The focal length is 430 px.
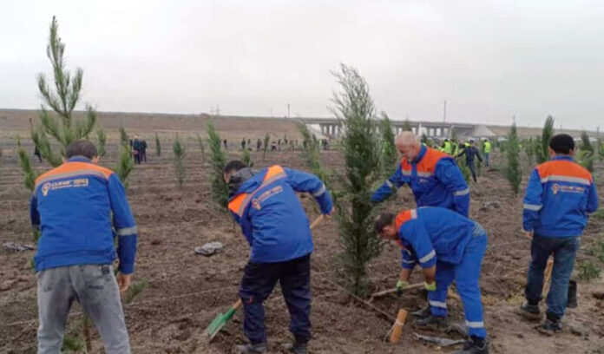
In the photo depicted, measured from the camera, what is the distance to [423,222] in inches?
154

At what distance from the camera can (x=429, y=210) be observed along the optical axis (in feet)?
13.4

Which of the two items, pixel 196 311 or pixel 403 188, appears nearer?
pixel 196 311

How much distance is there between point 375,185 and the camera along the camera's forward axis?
515 cm

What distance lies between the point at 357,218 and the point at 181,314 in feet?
7.79

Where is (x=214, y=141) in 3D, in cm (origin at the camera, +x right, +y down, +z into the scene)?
(-184, -74, 910)

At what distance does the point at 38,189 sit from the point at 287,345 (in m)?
2.54

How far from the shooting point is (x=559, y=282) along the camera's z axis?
4.63 metres

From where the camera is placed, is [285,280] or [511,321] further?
[511,321]

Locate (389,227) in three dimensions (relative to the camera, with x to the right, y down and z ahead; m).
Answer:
(0.79, 0.46, 3.92)

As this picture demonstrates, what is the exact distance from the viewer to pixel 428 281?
4.12m

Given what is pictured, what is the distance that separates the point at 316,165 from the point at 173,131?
64.4 meters

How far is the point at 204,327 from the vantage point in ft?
15.1

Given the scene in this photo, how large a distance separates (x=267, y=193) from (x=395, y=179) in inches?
71.8

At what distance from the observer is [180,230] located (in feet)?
30.7

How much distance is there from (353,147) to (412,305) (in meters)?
2.09

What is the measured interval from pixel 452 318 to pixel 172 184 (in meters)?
13.5

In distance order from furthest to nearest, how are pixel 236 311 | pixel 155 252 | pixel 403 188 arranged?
pixel 403 188
pixel 155 252
pixel 236 311

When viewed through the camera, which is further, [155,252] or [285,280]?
[155,252]

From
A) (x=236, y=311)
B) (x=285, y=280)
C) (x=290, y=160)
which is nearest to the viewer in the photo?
(x=285, y=280)

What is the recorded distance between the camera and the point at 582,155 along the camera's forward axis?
1210 centimetres

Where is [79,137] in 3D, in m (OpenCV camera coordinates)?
(-2.29, -0.41, 4.44)

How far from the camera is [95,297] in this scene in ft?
10.1
